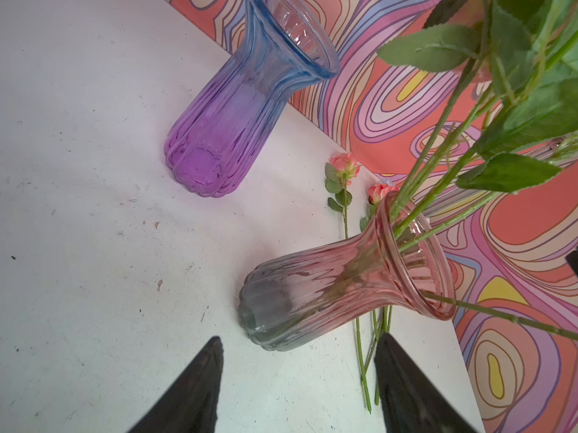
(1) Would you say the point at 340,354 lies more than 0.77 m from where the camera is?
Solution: no
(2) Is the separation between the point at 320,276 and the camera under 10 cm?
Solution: no
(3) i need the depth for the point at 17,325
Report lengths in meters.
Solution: Looks like 0.191 m.
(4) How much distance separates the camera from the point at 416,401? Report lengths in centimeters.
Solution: Close to 6.4 cm.
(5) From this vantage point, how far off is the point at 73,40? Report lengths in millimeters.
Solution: Roughly 310 mm from the viewpoint.
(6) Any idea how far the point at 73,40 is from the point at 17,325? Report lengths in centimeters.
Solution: I get 31.4 cm.
